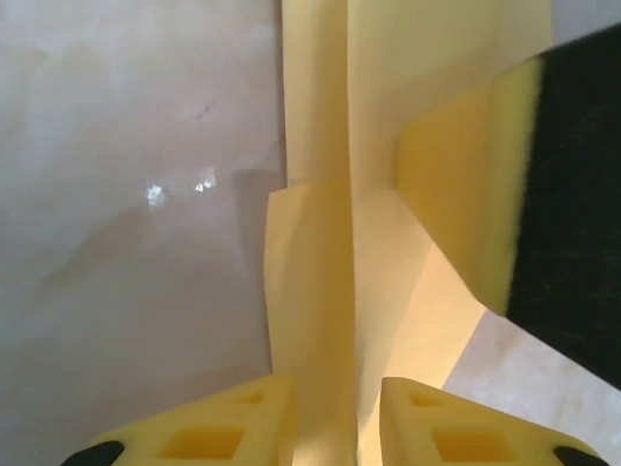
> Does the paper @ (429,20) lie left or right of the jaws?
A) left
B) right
B
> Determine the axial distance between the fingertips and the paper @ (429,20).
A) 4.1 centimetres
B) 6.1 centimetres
B
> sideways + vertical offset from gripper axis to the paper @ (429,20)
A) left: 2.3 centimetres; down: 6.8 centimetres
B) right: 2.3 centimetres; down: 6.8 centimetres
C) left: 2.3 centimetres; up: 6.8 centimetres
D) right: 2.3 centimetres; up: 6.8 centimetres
D
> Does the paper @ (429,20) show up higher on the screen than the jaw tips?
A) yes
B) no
A
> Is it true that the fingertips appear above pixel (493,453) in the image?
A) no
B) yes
B
